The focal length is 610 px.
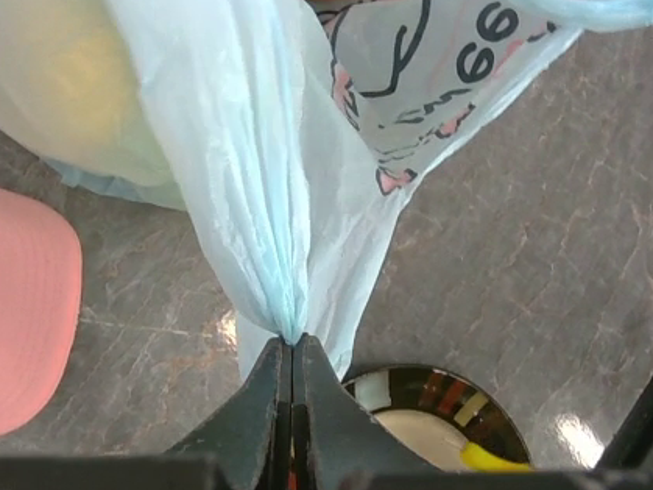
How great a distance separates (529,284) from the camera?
515 millimetres

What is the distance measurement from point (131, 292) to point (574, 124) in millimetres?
419

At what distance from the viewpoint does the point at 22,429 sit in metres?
0.343

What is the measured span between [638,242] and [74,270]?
1.617 feet

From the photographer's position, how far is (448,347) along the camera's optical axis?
0.471 meters

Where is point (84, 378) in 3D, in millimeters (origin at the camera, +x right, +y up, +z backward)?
(-147, -81, -362)

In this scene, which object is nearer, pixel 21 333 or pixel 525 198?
pixel 21 333

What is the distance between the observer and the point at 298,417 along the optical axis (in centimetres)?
9.6

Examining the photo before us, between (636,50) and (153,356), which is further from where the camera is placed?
(636,50)

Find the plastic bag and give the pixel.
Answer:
[245, 130]

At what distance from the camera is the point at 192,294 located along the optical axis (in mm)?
398

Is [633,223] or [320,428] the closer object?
[320,428]

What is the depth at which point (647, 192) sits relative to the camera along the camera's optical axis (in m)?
0.593

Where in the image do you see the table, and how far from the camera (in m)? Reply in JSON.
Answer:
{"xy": [541, 255], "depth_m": 0.526}

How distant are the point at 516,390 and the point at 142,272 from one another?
1.004ft

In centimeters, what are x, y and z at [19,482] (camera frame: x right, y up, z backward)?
(-1.7, -1.3, -3.1)

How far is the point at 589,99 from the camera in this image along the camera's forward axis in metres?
0.583

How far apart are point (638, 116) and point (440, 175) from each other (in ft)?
0.810

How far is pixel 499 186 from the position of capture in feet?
1.703
